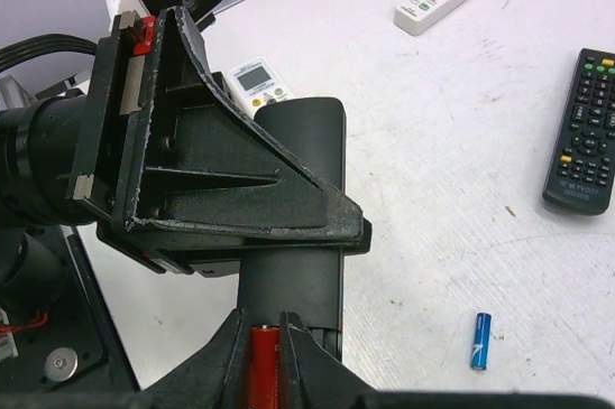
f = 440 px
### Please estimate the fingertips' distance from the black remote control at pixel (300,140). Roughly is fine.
7 centimetres.

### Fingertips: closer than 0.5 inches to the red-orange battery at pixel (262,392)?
No.

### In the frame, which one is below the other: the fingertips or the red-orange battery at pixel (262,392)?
The red-orange battery at pixel (262,392).

